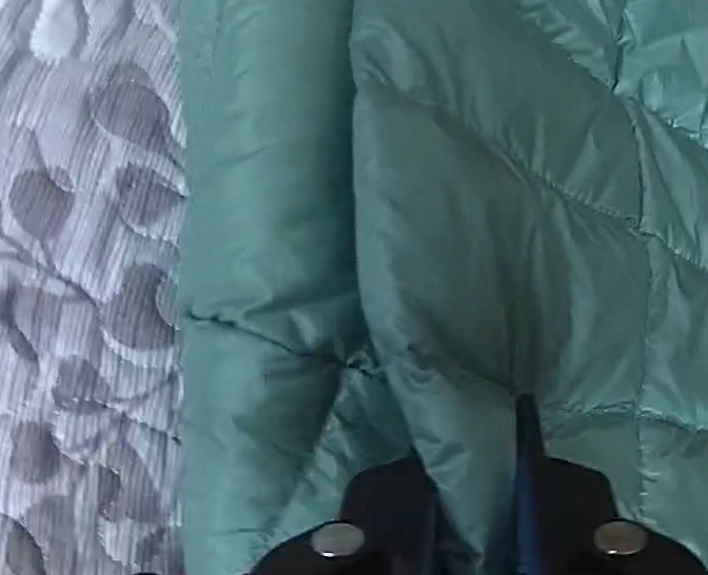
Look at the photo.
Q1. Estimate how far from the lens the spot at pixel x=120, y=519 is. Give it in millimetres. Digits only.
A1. 145

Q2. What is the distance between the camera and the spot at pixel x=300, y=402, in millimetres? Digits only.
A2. 127

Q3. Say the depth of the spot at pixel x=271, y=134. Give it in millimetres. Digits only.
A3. 137

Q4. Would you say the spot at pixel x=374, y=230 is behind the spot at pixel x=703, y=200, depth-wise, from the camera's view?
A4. no

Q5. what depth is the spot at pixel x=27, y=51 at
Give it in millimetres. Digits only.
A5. 163

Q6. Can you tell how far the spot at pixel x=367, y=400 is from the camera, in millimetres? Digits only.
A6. 133

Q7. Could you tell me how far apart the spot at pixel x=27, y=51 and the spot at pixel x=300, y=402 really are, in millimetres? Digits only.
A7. 129

